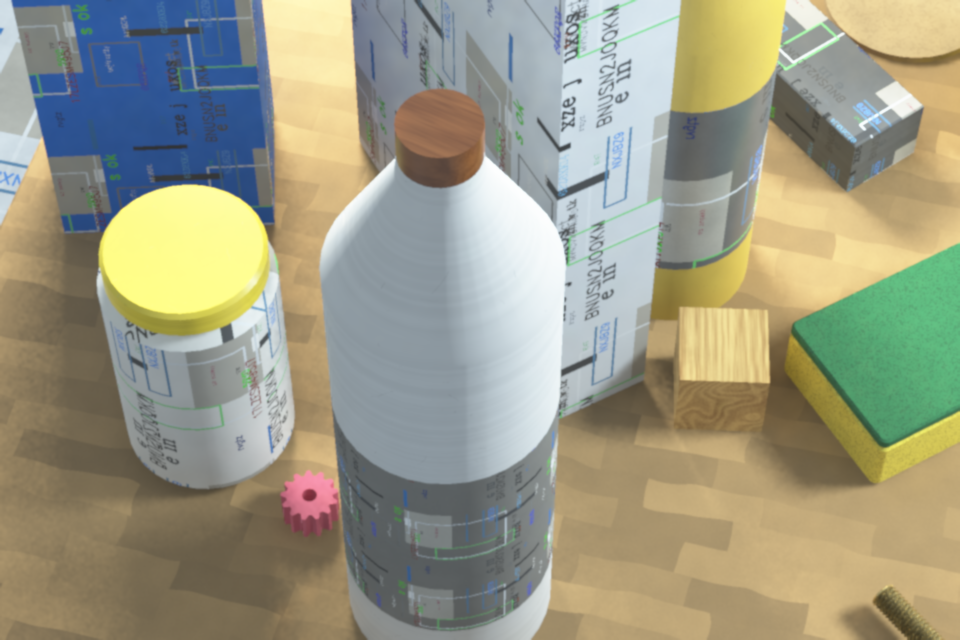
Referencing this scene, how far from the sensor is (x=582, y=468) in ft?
3.57

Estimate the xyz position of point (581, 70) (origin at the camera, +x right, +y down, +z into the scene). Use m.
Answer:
(0.038, -0.094, 0.910)

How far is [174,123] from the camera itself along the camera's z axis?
110.3cm

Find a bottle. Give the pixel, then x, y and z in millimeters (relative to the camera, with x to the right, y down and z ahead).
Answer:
[445,385], at (-12, 23, 848)

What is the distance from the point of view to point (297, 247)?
1161mm

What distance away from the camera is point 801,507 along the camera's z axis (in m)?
1.08

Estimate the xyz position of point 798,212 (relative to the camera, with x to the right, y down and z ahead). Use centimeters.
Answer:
(15.4, -5.2, 117.3)

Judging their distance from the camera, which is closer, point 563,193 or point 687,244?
point 563,193

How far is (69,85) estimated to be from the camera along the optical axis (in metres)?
1.08

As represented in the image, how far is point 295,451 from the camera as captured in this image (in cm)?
109.4

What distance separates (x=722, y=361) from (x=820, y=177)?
0.15 metres

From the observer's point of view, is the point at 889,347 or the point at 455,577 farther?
the point at 889,347

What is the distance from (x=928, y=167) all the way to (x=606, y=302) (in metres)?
0.23

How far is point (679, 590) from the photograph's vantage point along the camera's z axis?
105.2 cm

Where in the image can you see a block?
[721,369]

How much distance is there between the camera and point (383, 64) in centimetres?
110.9

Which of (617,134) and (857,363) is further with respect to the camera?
(857,363)

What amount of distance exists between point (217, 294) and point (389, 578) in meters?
0.13

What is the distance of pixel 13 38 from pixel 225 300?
1.29 m
